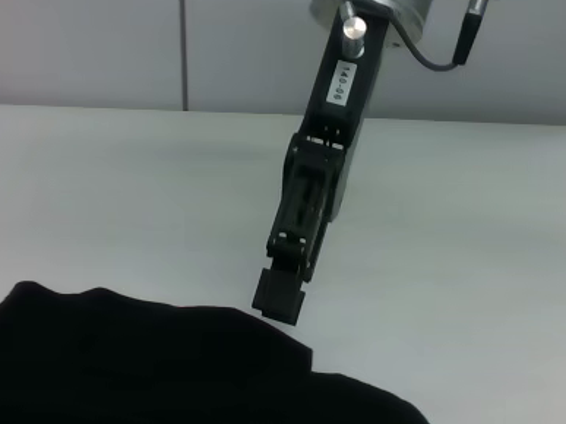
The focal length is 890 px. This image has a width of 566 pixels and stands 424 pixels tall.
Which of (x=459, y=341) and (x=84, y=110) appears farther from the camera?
(x=84, y=110)

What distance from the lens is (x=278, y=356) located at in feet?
1.385

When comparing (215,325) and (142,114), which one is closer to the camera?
(215,325)

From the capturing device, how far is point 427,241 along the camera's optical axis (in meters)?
0.549

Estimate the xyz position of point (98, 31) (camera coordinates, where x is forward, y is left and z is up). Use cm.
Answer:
(75.3, 15.7, 15.5)

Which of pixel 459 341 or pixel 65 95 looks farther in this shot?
pixel 65 95

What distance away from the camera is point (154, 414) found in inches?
14.91

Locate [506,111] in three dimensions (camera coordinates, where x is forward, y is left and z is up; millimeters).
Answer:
(762, -188, 85)

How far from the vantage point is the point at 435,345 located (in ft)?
1.463

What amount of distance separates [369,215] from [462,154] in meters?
0.138

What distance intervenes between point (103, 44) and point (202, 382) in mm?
435

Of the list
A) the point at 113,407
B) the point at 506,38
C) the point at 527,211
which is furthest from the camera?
the point at 506,38

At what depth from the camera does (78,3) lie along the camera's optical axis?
744mm

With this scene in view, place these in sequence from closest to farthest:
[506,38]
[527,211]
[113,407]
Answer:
1. [113,407]
2. [527,211]
3. [506,38]

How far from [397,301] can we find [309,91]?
0.323 meters

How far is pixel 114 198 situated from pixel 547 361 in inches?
11.89

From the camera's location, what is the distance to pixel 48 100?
78.2 cm

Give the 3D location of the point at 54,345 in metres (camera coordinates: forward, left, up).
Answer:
(0.429, 0.110, -0.065)

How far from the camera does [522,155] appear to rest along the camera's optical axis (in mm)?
681

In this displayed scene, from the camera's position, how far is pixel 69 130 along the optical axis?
0.718 metres

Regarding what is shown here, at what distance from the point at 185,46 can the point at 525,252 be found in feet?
1.160

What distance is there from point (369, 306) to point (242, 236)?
108 millimetres

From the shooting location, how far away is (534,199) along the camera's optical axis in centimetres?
60.8
